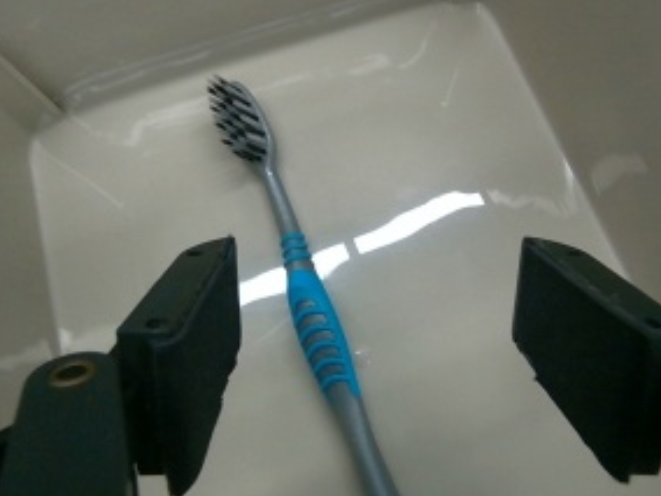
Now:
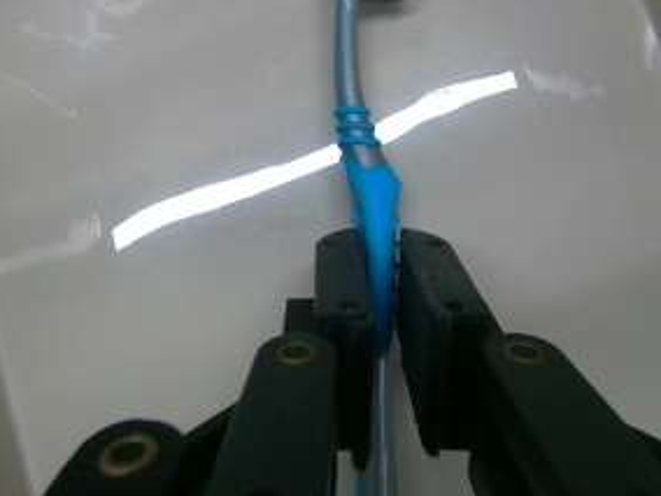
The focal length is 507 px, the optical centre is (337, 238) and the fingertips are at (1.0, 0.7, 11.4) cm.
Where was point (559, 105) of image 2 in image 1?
[514, 219]
